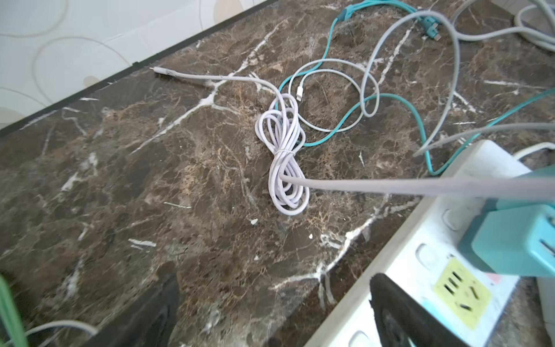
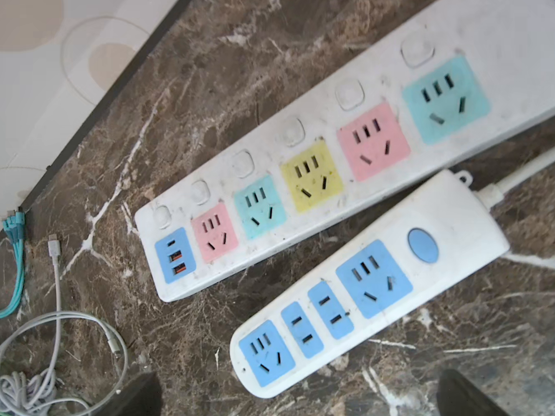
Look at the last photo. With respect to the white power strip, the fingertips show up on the left side of the frame.
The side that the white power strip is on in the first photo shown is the right.
